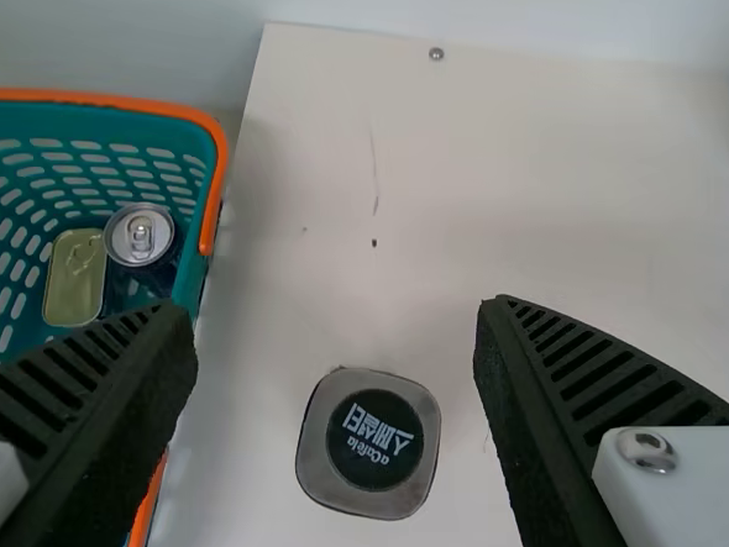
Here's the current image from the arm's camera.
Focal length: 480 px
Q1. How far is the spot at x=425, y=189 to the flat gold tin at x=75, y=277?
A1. 34.9 cm

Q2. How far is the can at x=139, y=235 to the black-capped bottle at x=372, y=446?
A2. 24.0 cm

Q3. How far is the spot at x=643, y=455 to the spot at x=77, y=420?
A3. 8.5 cm

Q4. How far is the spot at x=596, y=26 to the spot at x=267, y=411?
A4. 44.9 cm

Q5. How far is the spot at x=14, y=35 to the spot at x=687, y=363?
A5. 71.8 cm

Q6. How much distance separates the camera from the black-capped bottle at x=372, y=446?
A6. About 32.7 cm from the camera.

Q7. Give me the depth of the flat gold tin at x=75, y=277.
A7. 47.2 cm, roughly.

